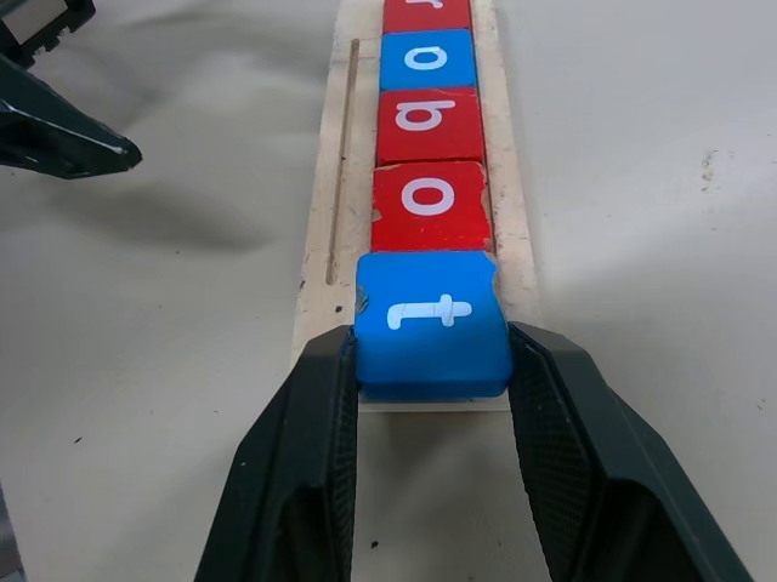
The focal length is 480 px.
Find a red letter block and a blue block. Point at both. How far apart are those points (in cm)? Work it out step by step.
Red letter block: pixel (427, 205), depth: about 12.6 cm
Blue block: pixel (419, 352), depth: about 9.1 cm
Gap in the image plane: about 3.4 cm
Depth gap = 12.6 - 9.1 = 3.5 cm
Distance = sqrt(gap in the image plane^2 + depth gap^2) = sqrt(3.4^2 + 3.5^2) = 4.9 cm
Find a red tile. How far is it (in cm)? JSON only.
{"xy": [432, 21], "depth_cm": 16.8}
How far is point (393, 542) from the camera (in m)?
0.101
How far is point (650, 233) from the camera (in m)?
0.135
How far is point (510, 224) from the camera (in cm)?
13.1
